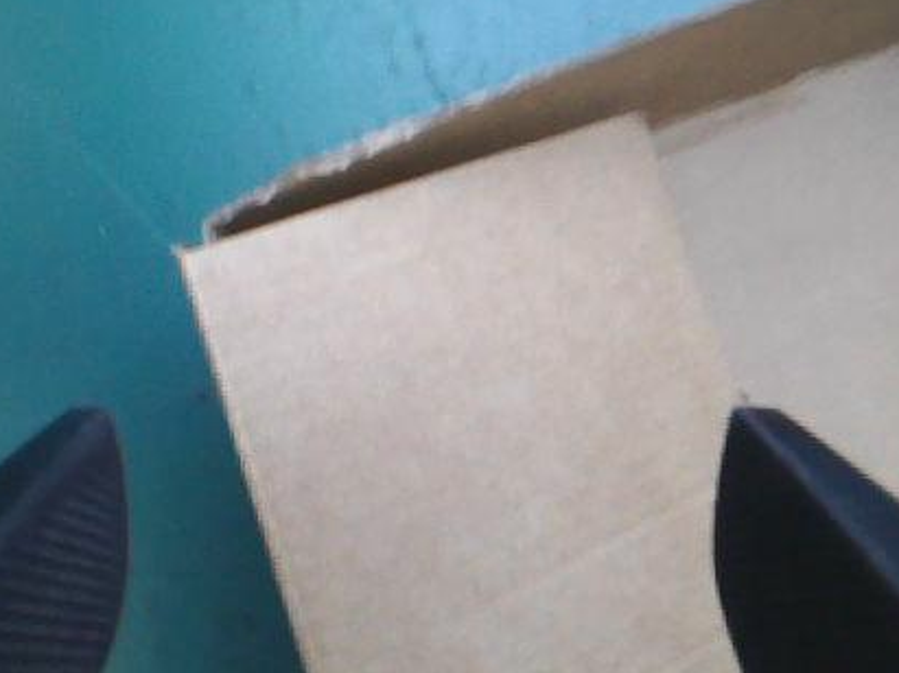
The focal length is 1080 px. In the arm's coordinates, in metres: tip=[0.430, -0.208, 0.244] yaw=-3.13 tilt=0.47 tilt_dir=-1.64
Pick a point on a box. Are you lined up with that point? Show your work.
Box: pixel (832, 202)
Where the gripper would land: (405, 389)
Error right in the picture ≈ 0.114 m
Error up in the picture ≈ 0.046 m
Picture right, in the arm's axes = (cos(yaw), sin(yaw)) = (cos(-3.13), sin(-3.13)) = (-1.000, -0.012)
Picture up, in the arm's axes = (-sin(yaw), cos(yaw)) = (0.012, -1.000)
Move = error right · picture right + error up · picture up = 0.114 · (-1.000, -0.012) + 0.046 · (0.012, -1.000) = (-0.113, -0.047) m
Goal = tip + move = (0.430, -0.208) + (-0.113, -0.047) = (0.317, -0.255) m
Length of the move = √((-0.113)² + (-0.047)²) = 0.122 m
Lined up (within 0.02 m)? 0.122 ≥ 0.02, so no
